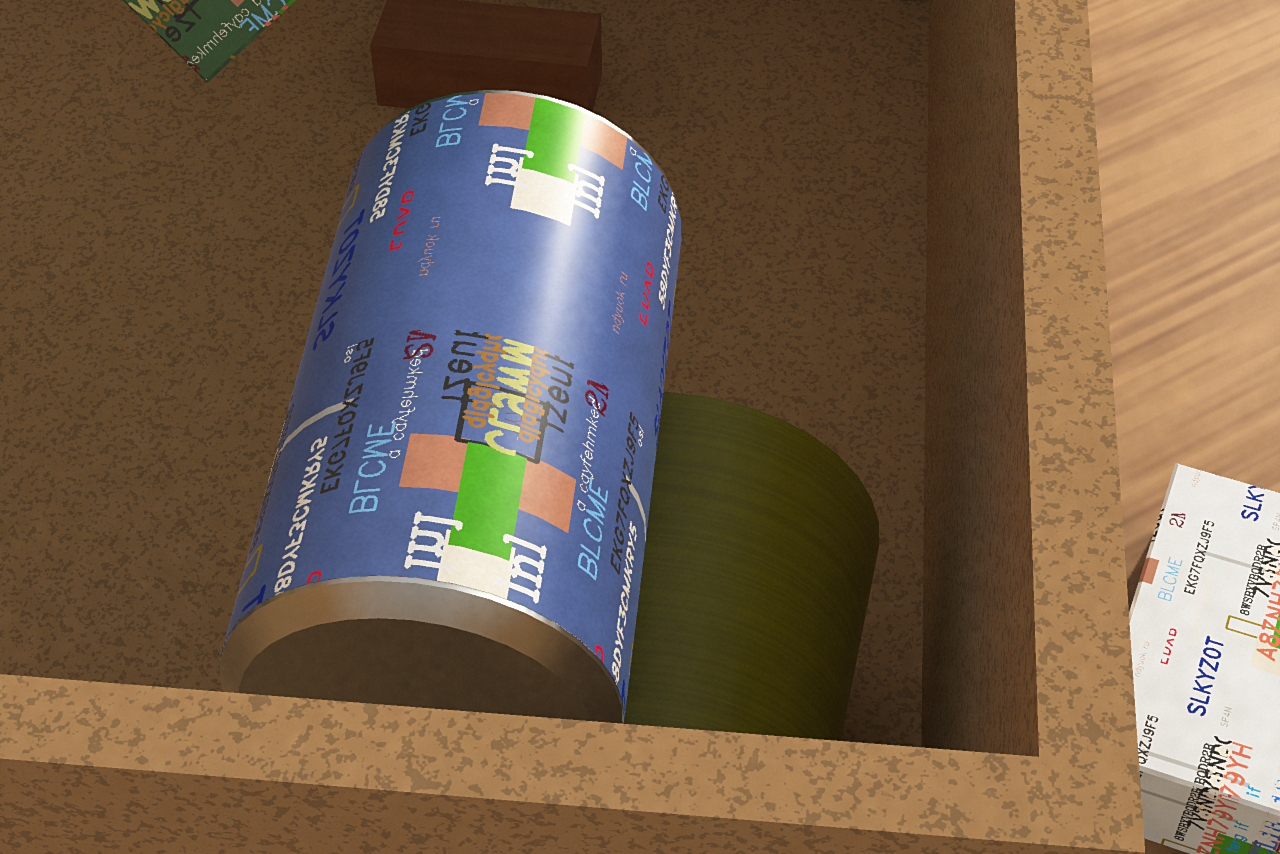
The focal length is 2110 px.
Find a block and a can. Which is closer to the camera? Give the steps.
Block: at (484, 51), depth ≈ 59.6 cm
Can: at (471, 423), depth ≈ 34.0 cm
Compare the depths: 34.0 < 59.6
Answer: can
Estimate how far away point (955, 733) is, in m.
0.39
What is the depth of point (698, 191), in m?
0.59
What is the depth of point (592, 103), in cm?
61.1
